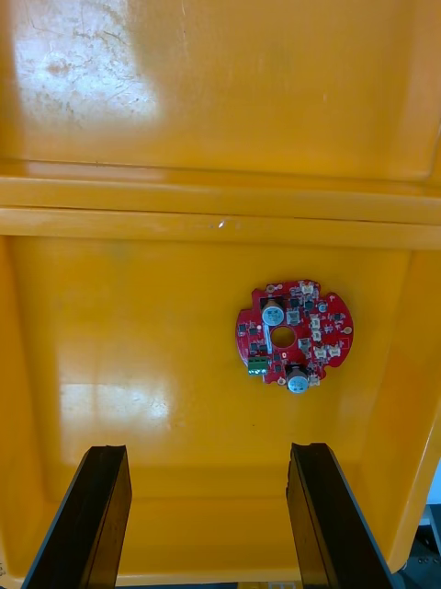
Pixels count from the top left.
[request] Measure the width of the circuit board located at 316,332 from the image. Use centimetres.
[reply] Around 8.9 cm across.
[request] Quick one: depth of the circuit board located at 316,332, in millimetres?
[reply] Estimated at 277 mm.
